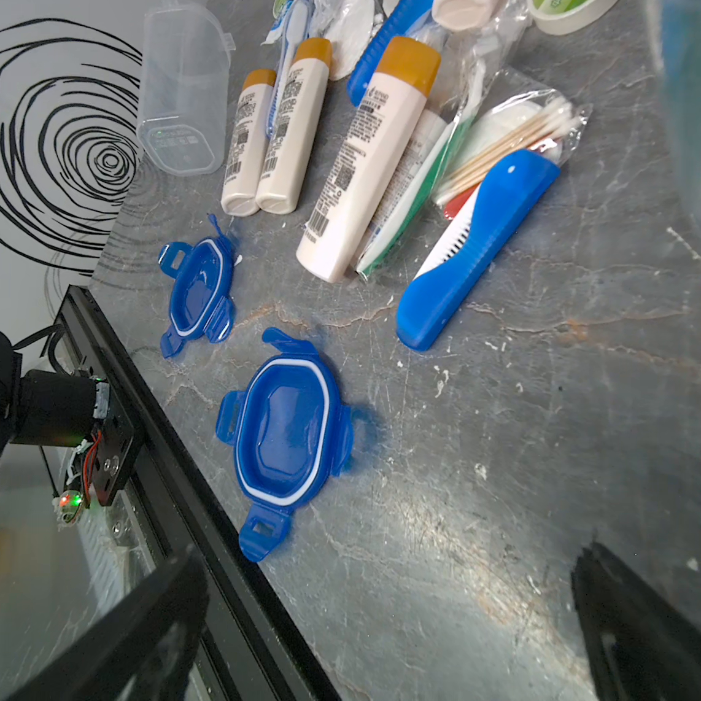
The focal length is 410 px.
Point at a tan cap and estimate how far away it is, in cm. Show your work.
Position in the image: (410, 60)
Edges: (385, 50), (436, 76)
Size in the image = sqrt((436 - 385)**2 + (76 - 50)**2) = 57 px
Actual size ~ 2.9 cm
Distance from the camera = focal length * actual size / size in the image = 410 * 2.9 / 57 = 20.9 cm
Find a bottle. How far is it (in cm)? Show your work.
Position in the image: (393, 100)
Edges: (340, 146), (393, 171)
Size in the image = sqrt((393 - 340)**2 + (171 - 146)**2) = 59 px
Actual size ~ 3.1 cm
Distance from the camera = focal length * actual size / size in the image = 410 * 3.1 / 59 = 21.5 cm
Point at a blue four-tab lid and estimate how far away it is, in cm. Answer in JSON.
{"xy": [283, 420], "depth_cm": 24.7}
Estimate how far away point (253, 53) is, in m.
0.422
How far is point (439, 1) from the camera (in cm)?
21.7
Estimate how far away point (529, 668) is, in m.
0.140
